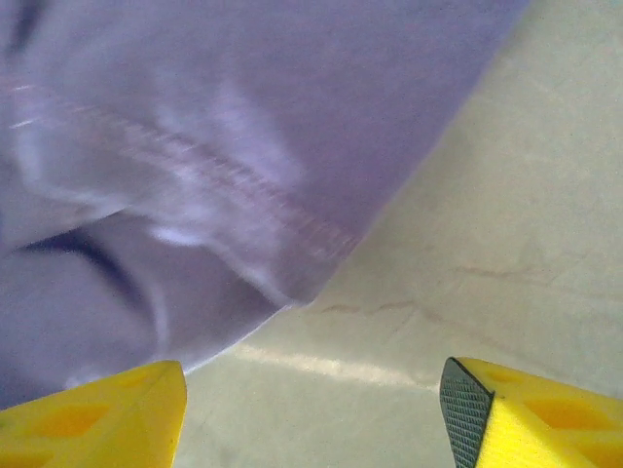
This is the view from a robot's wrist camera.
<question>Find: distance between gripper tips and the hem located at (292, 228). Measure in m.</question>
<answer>Close to 0.043 m.</answer>
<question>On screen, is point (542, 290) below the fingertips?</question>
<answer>No.</answer>
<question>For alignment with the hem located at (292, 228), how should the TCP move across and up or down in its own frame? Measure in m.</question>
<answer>It's 0.006 m to the left and 0.024 m up in the gripper's frame.</answer>
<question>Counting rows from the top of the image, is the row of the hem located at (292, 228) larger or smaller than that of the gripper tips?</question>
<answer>The row number is smaller for the hem located at (292, 228).</answer>
